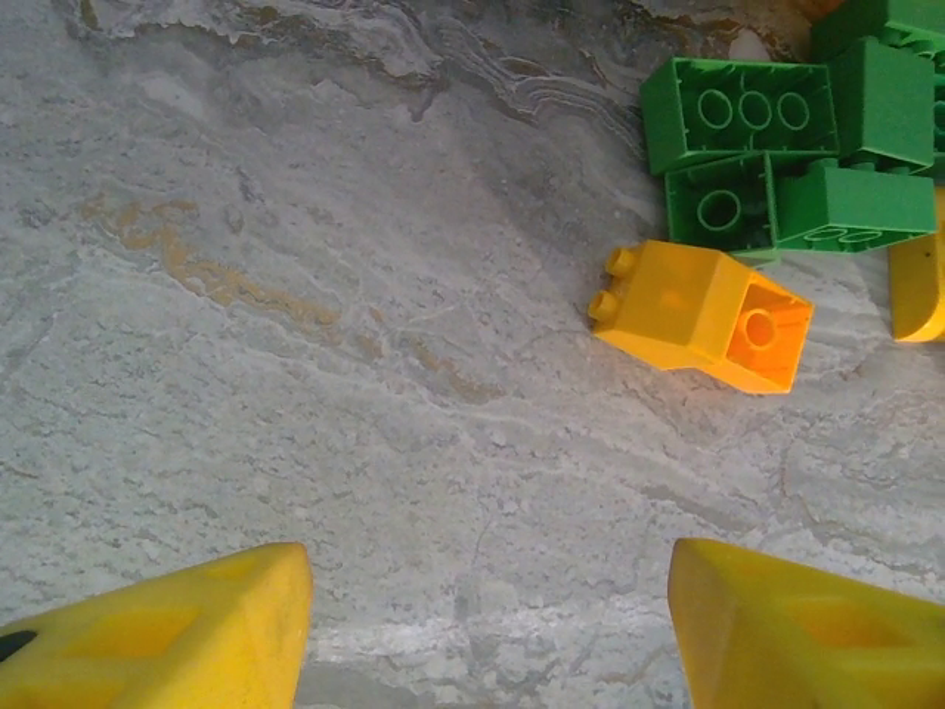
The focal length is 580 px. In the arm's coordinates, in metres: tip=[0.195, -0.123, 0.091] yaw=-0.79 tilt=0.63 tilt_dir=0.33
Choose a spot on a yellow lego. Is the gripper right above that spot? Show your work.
Yellow lego: pixel (681, 306)
Where the gripper would land: (405, 505)
Offset right in the picture ~ 0.075 m
Offset up in the picture ~ 0.058 m
Picture right, in the arm's axes = (cos(yaw), sin(yaw)) = (cos(-0.79), sin(-0.79)) = (0.704, -0.710)
Picture up, in the arm's axes = (-sin(yaw), cos(yaw)) = (0.710, 0.704)
Move = offset right * picture right + offset up * picture up = 0.075 * (0.704, -0.710) + 0.058 * (0.710, 0.704) = (0.094, -0.012) m
Target = tip + move = (0.195, -0.123) + (0.094, -0.012) = (0.289, -0.135) m
Length of the move = sqrt(0.094**2 + (-0.012)**2) = 0.095 m
Lined up (within 0.02 m)? 0.095 >= 0.02, so no
